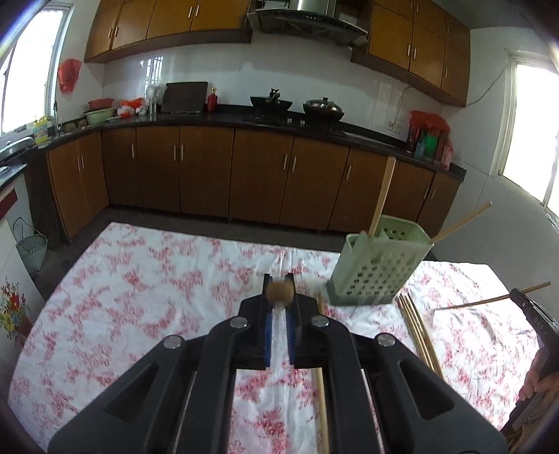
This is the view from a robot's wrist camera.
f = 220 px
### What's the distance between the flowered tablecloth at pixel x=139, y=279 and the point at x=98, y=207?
A straight line from the flowered tablecloth at pixel x=139, y=279 to the point at x=98, y=207 would be 5 ft long.

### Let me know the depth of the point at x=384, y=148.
The point at x=384, y=148 sits 5 ft from the camera.

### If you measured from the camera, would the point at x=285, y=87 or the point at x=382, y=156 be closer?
The point at x=285, y=87 and the point at x=382, y=156 differ in depth, and the closer of them is the point at x=382, y=156.

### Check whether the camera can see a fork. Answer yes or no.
no

